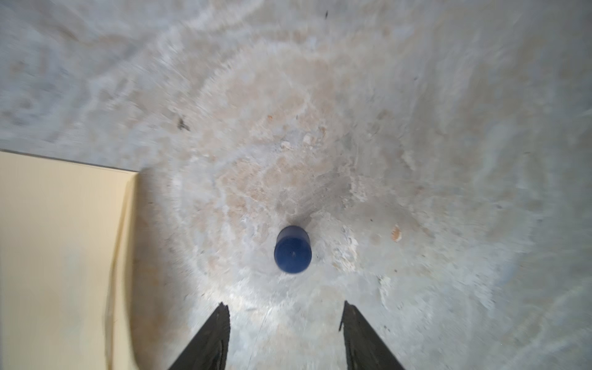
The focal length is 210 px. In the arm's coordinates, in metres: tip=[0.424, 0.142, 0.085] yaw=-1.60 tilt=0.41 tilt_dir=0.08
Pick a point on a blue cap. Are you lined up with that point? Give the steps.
Blue cap: at (292, 250)
Where the gripper would land: (285, 277)
Error right in the image ≈ 0.005 m
Error up in the image ≈ 0.017 m
Image right, in the arm's axes = (cos(yaw), sin(yaw)) = (cos(-1.60), sin(-1.60)) = (-0.029, -1.000)
Image up, in the arm's axes = (-sin(yaw), cos(yaw)) = (1.000, -0.029)
Move = error right × image right + error up × image up = 0.005 × (-0.029, -1.000) + 0.017 × (1.000, -0.029) = (0.017, -0.005) m
Goal = tip + move = (0.424, 0.142) + (0.017, -0.005) = (0.441, 0.137) m
Length of the move = √(0.017² + (-0.005)²) = 0.018 m
Lined up (within 0.02 m)? 0.018 < 0.02, so yes
